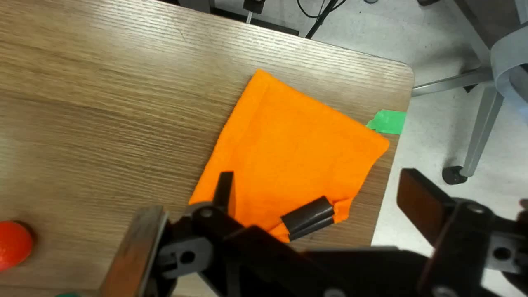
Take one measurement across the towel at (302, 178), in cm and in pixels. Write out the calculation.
True span ≈ 16.7 cm
Endpoints: (220, 134), (350, 204)
Span in pixels = √((350 − 220)² + (204 − 134)²) = 148 px
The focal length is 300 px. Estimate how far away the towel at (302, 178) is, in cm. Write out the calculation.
Distance from the camera = focal length × true span / span in pixels = 300 × 16.7 / 148 = 33.9 cm
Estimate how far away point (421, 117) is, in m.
1.118
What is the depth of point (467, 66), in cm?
109.2
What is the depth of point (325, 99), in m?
0.324
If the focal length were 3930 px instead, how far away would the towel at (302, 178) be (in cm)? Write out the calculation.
Distance from the camera = focal length × true span / span in pixels = 3930 × 16.7 / 148 = 443.5 cm
